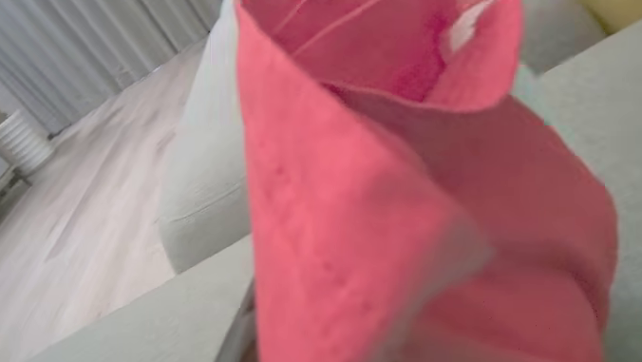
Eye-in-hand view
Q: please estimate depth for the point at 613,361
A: The camera is 16 cm from the point at 613,361.
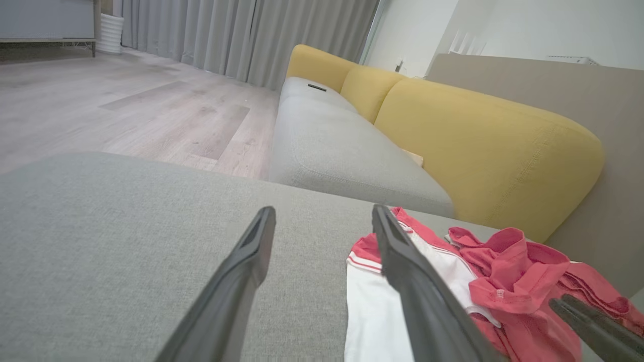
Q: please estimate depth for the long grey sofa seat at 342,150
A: The camera is 76 cm from the long grey sofa seat at 342,150.
